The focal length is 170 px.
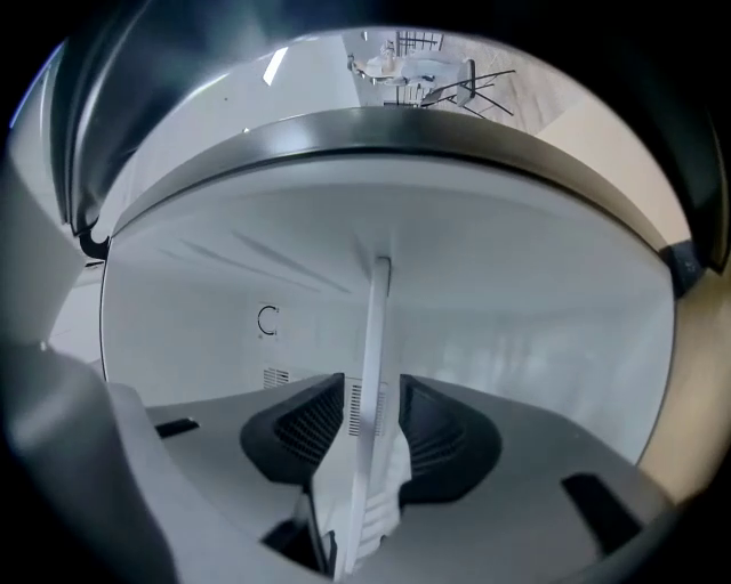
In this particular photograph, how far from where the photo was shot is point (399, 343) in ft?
0.718

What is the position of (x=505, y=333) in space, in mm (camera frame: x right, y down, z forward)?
(186, 55, 194)

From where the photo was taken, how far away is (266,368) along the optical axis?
237 millimetres

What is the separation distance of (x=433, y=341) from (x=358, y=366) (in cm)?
10.6

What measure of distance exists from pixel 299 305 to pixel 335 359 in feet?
0.306

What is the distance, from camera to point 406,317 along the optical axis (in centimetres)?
22.1

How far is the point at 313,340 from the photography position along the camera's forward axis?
0.234m

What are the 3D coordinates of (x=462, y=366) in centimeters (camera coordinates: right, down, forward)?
(12.5, 9.8, 20.2)

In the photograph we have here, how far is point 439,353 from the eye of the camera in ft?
0.689

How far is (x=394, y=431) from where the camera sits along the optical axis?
20.8cm

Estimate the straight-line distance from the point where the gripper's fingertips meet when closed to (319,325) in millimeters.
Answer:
143

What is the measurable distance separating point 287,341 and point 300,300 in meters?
0.067

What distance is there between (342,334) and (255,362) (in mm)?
152

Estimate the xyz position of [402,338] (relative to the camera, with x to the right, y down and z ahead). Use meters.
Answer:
(0.045, 0.059, 0.219)

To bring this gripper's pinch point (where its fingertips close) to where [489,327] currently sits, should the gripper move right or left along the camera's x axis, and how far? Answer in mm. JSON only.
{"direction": "right", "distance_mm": 170}

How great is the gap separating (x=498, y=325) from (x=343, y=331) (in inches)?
8.39

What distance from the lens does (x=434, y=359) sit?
210 mm

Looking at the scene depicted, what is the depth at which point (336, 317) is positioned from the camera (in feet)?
0.762

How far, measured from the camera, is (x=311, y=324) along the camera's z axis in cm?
23.7

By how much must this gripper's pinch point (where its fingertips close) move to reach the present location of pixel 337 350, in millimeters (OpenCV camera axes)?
(-36, 26, 121)

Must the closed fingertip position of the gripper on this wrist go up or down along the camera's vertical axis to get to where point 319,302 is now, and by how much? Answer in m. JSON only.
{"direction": "up", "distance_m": 0.040}

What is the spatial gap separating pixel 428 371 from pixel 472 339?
7.2 cm
